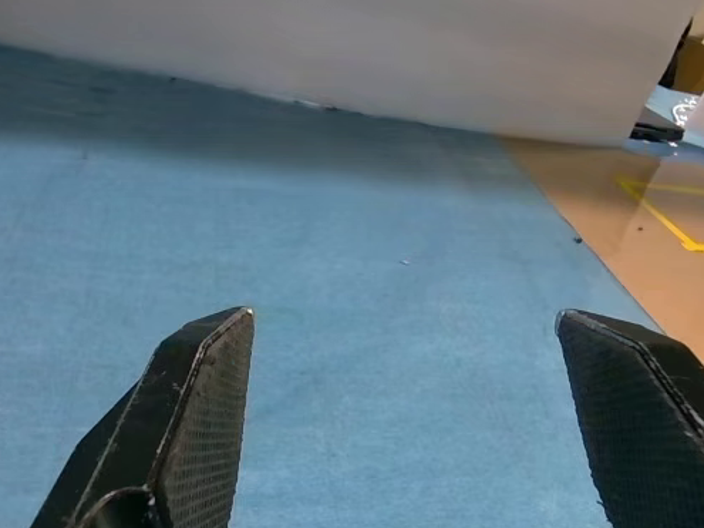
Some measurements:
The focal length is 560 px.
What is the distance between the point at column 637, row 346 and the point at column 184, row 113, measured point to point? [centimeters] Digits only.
47.6

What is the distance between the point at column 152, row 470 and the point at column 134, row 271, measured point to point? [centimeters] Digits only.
26.3

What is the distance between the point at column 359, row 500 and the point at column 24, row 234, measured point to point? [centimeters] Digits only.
23.3

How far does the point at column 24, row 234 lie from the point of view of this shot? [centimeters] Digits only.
31.0

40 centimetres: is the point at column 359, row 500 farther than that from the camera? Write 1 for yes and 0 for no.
0

